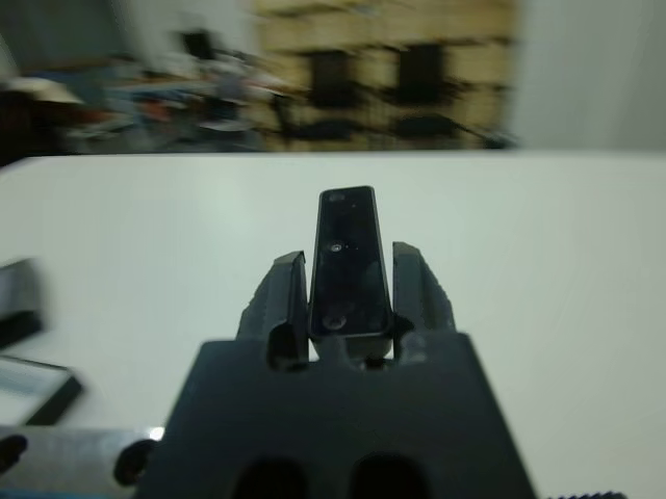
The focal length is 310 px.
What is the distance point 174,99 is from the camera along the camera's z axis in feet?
10.42

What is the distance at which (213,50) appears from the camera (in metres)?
2.91

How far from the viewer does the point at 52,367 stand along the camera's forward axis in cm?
19.1

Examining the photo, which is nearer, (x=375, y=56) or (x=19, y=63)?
(x=375, y=56)

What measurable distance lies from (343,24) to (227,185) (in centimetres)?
216.6

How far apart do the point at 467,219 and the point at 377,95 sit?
6.437 ft

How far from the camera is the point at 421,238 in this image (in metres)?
0.33

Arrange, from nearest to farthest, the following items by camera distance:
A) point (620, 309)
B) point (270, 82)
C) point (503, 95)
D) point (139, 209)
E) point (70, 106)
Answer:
point (620, 309) → point (139, 209) → point (70, 106) → point (503, 95) → point (270, 82)

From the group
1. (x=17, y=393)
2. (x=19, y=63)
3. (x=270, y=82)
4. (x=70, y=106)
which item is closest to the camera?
(x=17, y=393)

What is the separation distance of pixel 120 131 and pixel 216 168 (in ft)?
12.57

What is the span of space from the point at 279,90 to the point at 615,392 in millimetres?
2399

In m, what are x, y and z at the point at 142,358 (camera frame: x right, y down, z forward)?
(-0.145, 0.066, 0.222)

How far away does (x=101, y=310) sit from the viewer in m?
0.27

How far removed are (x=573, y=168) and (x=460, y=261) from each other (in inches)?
12.54

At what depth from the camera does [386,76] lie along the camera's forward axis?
2.11 m

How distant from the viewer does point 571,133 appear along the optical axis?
178.3 centimetres

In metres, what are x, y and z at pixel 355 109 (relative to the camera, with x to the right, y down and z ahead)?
(0.079, -1.077, 2.113)

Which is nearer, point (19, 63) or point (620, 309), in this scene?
point (620, 309)

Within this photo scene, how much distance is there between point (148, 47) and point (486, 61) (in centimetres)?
371.7

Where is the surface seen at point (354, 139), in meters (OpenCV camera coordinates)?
(0.075, -0.912, 2.214)

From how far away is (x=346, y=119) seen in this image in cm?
213.0

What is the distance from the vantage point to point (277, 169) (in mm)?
536

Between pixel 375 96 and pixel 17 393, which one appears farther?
pixel 375 96
